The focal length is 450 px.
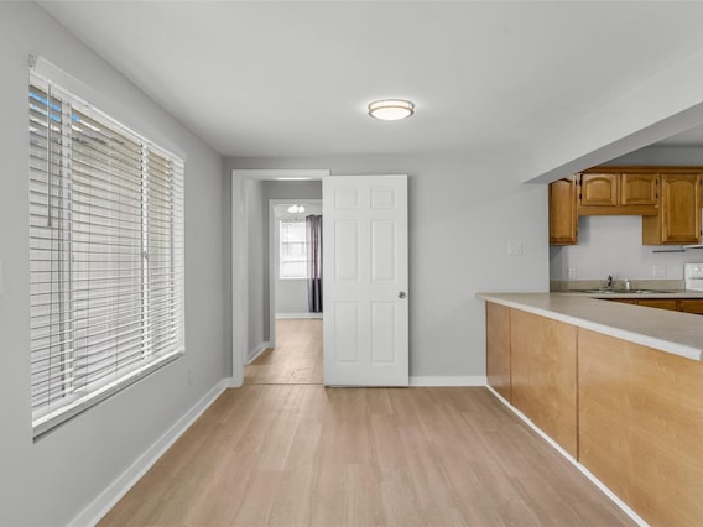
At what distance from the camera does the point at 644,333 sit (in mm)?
1862

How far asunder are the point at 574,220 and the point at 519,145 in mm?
1058

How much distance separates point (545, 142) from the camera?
145 inches

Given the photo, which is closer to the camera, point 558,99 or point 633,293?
point 558,99

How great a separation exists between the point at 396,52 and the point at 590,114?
1633 mm

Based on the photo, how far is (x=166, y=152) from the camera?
3.08 metres

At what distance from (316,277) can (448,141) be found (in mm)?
5975

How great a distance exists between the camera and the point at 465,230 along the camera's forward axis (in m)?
4.32

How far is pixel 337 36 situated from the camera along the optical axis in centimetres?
202

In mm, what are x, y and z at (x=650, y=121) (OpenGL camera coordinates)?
(1651, 782, -2426)

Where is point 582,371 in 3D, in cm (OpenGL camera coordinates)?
(131, -61, -249)

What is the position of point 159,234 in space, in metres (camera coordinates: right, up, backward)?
(-1.29, 0.19, -3.01)

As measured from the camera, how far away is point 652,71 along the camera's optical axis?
235 cm

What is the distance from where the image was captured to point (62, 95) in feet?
6.54

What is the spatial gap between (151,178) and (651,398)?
9.96 feet

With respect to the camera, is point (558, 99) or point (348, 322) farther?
point (348, 322)

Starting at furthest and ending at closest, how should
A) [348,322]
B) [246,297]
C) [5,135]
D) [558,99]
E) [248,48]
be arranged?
[246,297] → [348,322] → [558,99] → [248,48] → [5,135]

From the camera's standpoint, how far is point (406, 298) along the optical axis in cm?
423

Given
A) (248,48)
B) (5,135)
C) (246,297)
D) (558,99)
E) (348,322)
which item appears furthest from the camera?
(246,297)

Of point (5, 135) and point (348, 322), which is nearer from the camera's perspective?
point (5, 135)

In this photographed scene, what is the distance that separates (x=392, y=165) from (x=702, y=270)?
137 inches

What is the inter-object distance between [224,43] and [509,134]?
2.43 meters

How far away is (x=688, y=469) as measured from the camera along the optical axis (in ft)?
5.69
